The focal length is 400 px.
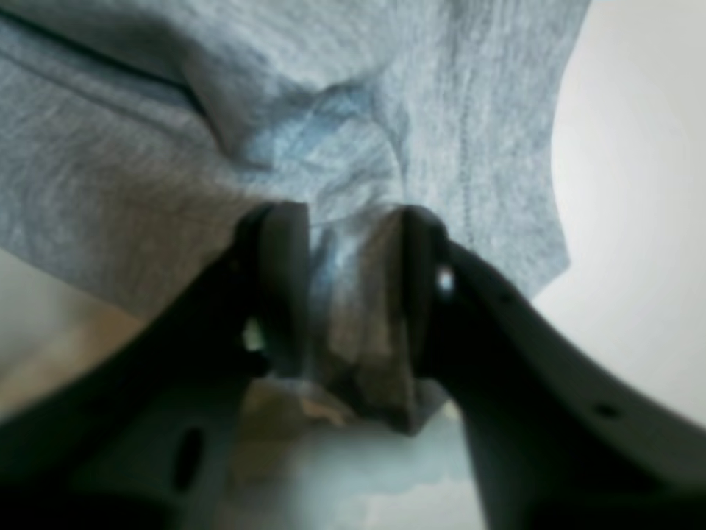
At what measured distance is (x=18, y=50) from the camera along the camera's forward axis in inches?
4.44

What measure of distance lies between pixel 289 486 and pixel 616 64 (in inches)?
6.99

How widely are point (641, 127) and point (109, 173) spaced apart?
160 millimetres

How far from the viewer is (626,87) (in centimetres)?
12.3

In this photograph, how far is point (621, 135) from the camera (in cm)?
12.6

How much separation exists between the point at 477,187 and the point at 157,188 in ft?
0.311

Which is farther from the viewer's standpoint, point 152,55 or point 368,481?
point 368,481

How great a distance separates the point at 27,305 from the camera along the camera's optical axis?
13.4 cm

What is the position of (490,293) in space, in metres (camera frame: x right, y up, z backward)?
(0.027, -0.006, -0.079)

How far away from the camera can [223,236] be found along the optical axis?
4.47 inches

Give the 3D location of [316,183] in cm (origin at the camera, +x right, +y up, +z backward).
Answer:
(-1.0, 2.2, -11.2)

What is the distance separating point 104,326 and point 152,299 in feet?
0.105

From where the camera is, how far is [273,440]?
14.3cm

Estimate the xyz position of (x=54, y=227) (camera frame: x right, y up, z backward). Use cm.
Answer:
(-8.8, 1.1, -11.8)

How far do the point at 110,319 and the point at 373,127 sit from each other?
10.6 cm

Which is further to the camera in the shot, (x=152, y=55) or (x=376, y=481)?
(x=376, y=481)

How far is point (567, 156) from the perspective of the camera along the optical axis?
4.99 inches

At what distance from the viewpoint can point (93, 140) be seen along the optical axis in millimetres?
112

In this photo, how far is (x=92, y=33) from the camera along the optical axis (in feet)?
0.345
